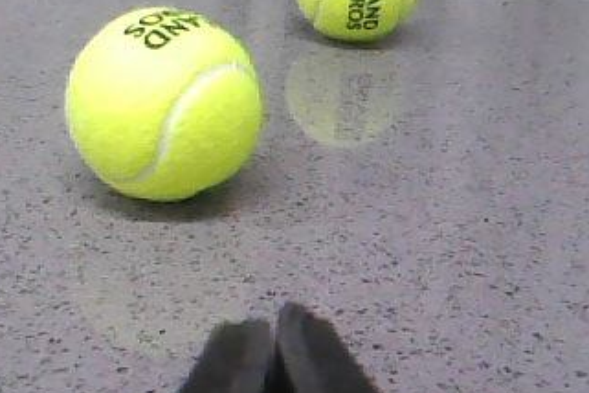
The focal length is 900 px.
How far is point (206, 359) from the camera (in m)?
0.107
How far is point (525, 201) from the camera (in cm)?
34.6
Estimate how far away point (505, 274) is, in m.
0.296
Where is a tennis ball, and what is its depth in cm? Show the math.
Location: (162, 90)
Opposite edges: (66, 104), (261, 104)
Size in pixels = 261 - 66 = 195 px
Actual size ≈ 6.6 cm
Depth = focal length · actual size / size in pixels = 900 · 6.6 / 195 = 30.5 cm
